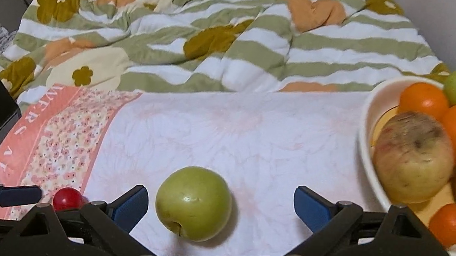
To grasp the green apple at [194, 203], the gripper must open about 5.4 cm.
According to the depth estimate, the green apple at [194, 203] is 16.1 cm from the camera.
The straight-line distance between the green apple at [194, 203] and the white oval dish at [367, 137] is 15.3 cm.
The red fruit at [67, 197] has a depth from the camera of 19.5 cm.
